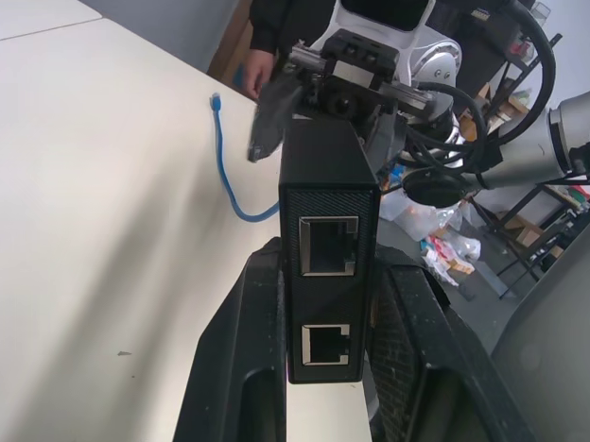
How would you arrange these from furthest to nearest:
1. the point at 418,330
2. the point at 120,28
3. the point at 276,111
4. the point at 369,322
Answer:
the point at 120,28 > the point at 276,111 > the point at 369,322 > the point at 418,330

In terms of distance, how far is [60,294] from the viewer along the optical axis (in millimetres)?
203

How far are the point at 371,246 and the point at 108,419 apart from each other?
165 mm

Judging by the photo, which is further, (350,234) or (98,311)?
(98,311)

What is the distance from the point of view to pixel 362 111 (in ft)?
0.60

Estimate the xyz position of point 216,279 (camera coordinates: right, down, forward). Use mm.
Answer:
(-58, 43, 277)

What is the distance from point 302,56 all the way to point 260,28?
739mm

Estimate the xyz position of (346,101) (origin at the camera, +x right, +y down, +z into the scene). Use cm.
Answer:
(2.5, -5.8, 18.1)

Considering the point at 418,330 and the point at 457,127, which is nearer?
the point at 418,330

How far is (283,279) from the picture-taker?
79mm

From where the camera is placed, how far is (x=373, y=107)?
182 millimetres

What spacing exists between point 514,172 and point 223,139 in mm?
315

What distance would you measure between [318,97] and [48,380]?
18.4cm

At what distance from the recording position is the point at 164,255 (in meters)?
0.27

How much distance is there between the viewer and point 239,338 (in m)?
0.06

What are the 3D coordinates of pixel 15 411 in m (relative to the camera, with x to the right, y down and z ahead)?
(-0.118, 0.081, 0.155)

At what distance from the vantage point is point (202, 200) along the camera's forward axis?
34.0cm

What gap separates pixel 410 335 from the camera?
0.06m

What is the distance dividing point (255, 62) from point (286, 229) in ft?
2.77

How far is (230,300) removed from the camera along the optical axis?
70 mm

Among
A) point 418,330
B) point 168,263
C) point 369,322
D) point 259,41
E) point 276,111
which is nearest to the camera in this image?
point 418,330

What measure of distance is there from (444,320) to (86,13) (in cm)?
64.6

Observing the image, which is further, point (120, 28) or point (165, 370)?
point (120, 28)
